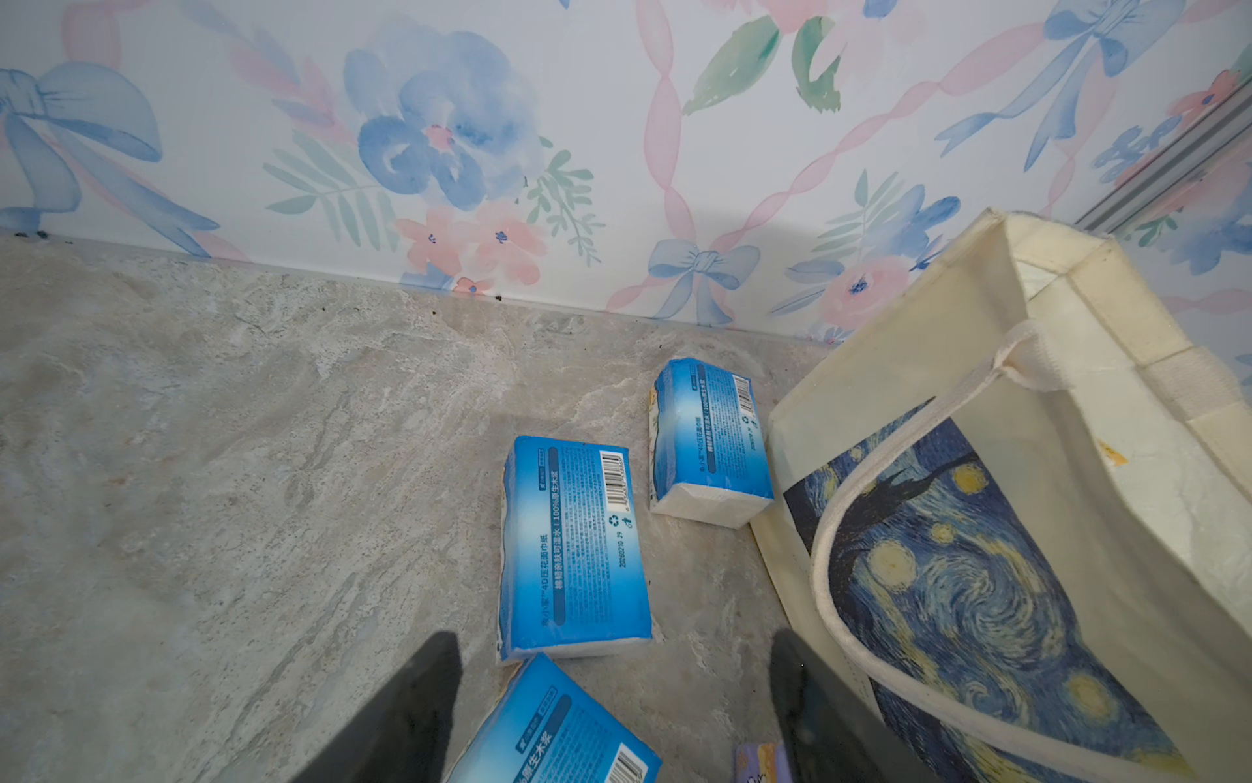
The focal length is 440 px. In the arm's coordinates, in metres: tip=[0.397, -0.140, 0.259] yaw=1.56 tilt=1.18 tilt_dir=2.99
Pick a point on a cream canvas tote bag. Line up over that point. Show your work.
Cream canvas tote bag: at (949, 352)
Going straight down, the gripper lands at: (501, 725)
Error right in the image ≈ 0.217 m
Error up in the image ≈ 0.166 m
Image right, in the arm's axes = (cos(yaw), sin(yaw)) = (cos(1.56), sin(1.56)) = (0.011, 1.000)
Image up, in the arm's axes = (-sin(yaw), cos(yaw)) = (-1.000, 0.011)
Move = error right × image right + error up × image up = 0.217 × (0.011, 1.000) + 0.166 × (-1.000, 0.011) = (-0.164, 0.219) m
Goal = tip + move = (0.397, -0.140) + (-0.164, 0.219) = (0.233, 0.079) m
Distance to move = √((-0.164)² + 0.219²) = 0.274 m
Lined up before moving (within 0.02 m)? 0.274 ≥ 0.02, so no
